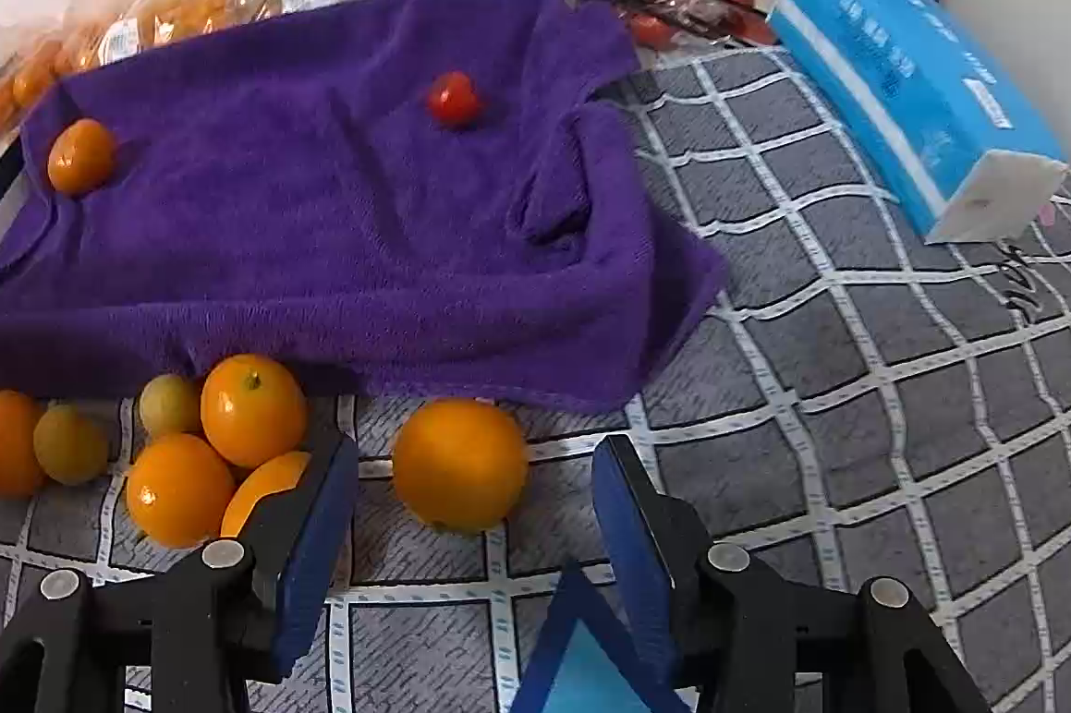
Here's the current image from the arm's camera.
Question: If this image were shown on a transparent display and viewed from its back, is the blue tissue pack to the left or right of the smooth orange near column 459, row 458?
(A) left
(B) right
Answer: A

Question: For an observer way out past the small red fruit near column 454, row 104 and the smooth orange near column 459, row 458, facing the camera, which would be the background object, the smooth orange near column 459, row 458 or the small red fruit near column 454, row 104?
(A) the smooth orange
(B) the small red fruit
Answer: A

Question: If this photo were mirrored left-to-right, would the blue tissue pack appear on the left or right of the smooth orange near column 459, row 458?
(A) right
(B) left
Answer: B

Question: Switching sharp focus from the small red fruit near column 454, row 104 to the smooth orange near column 459, row 458, should the focus distance move nearer or farther?
(A) nearer
(B) farther
Answer: A

Question: Is the small red fruit near column 454, row 104's center x pixel coordinate greater than the separate orange near column 254, row 408's?
(A) no
(B) yes
Answer: B

Question: Suppose a gust pushed the small red fruit near column 454, row 104 rightward in the camera's view. Would that bring it nearer to the separate orange near column 254, row 408 side to side?
(A) yes
(B) no
Answer: B

